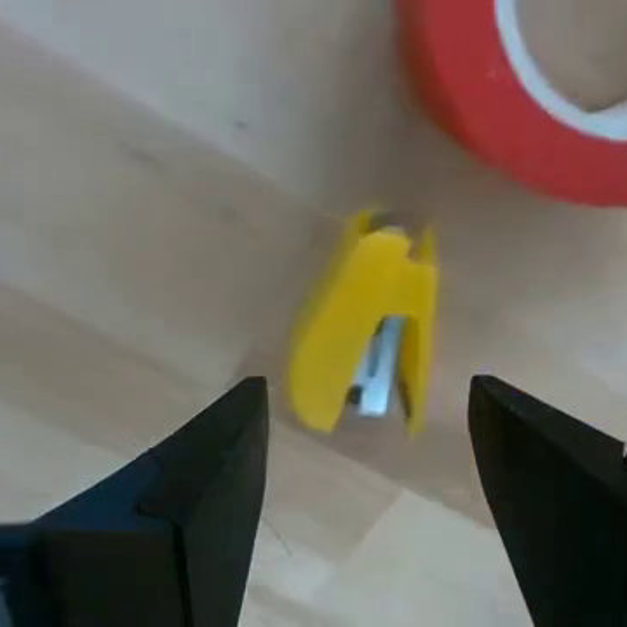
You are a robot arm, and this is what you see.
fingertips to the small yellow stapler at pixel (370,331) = 1.7 cm
